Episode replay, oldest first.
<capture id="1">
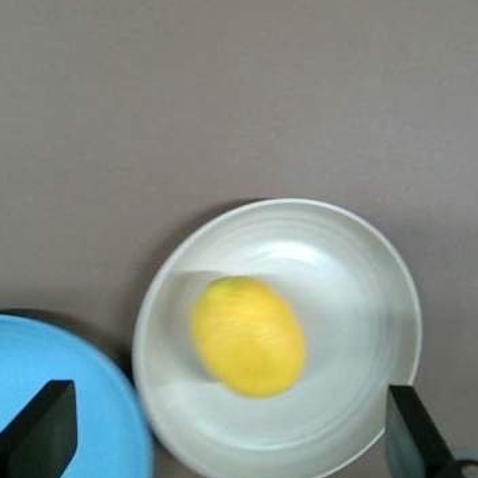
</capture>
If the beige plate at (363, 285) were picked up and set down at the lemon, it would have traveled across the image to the left.
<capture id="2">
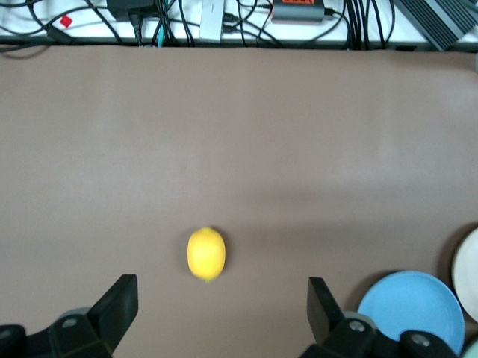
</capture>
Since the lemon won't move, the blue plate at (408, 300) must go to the left in the image to meet it.
